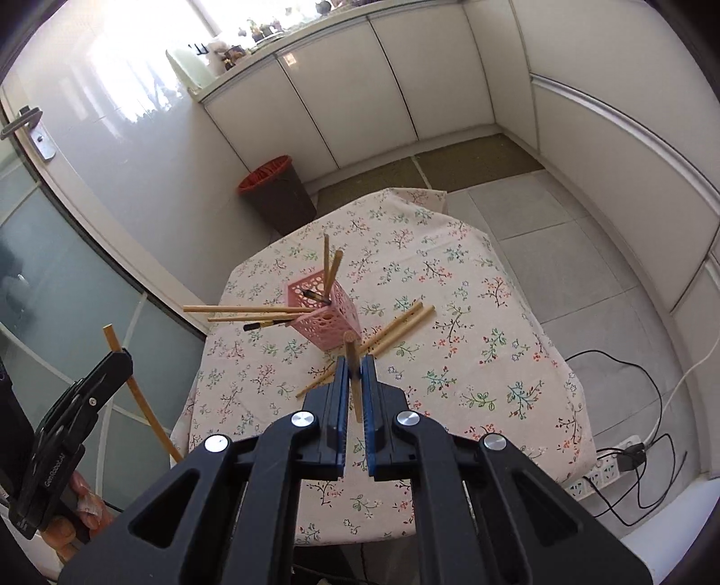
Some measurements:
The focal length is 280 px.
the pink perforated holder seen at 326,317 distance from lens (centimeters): 37
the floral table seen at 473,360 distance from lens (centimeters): 33
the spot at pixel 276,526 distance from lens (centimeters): 4
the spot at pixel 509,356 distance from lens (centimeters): 31
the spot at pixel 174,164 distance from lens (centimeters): 73
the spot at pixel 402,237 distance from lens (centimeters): 52
